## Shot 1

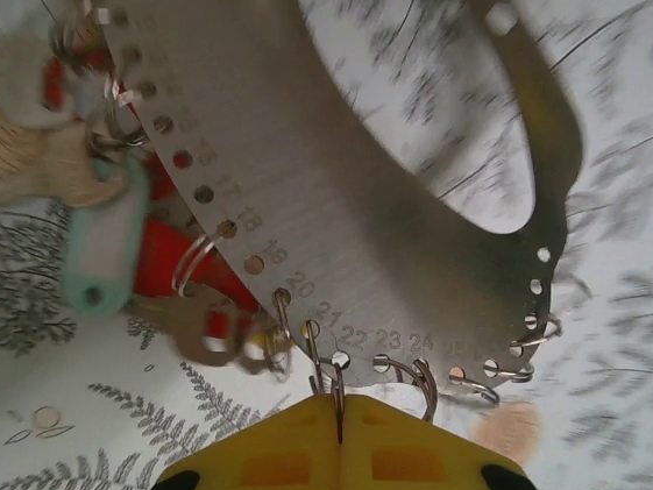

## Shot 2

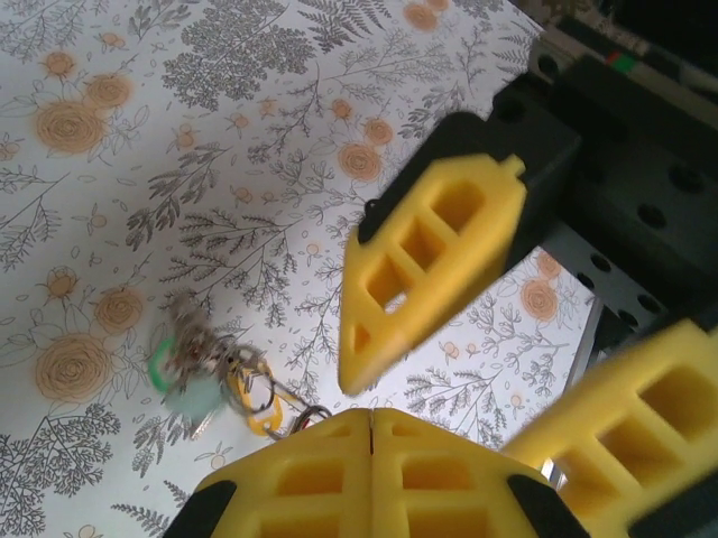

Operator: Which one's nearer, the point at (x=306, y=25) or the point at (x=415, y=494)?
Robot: the point at (x=415, y=494)
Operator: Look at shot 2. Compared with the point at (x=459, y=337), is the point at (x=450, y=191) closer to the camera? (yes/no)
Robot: yes
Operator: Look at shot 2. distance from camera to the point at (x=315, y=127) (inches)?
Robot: 15.0 inches
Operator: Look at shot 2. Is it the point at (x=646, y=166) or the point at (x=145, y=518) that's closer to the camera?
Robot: the point at (x=646, y=166)
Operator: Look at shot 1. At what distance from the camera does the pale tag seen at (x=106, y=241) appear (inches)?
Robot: 5.0 inches
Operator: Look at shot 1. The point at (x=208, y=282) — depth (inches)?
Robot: 5.4 inches
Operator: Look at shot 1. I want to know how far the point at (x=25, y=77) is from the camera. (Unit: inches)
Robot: 5.2 inches
